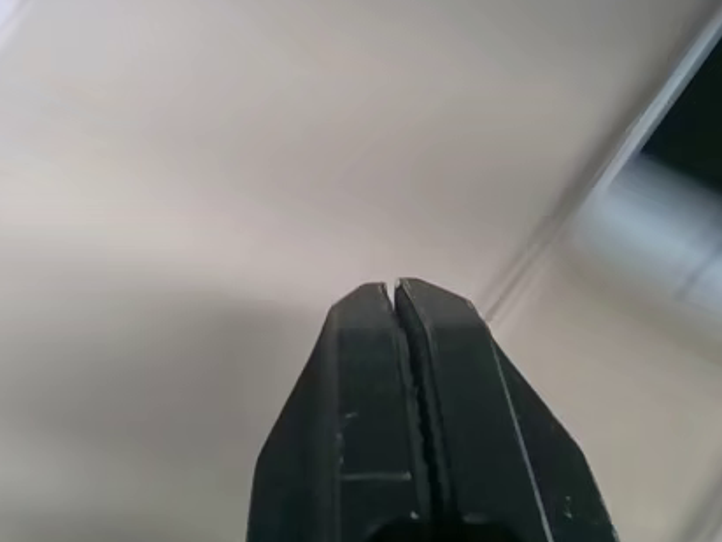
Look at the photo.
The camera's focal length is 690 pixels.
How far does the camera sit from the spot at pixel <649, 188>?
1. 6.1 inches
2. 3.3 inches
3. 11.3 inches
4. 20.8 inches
1.
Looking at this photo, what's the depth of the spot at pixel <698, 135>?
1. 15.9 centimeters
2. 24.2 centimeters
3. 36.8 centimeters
1.
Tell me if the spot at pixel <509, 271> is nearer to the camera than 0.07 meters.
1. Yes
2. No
2.
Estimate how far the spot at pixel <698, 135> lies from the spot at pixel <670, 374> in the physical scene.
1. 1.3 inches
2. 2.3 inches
2.
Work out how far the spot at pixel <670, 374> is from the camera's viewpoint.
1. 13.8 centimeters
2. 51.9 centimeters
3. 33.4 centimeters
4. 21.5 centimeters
1.
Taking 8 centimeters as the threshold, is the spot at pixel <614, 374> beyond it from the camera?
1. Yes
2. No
1.
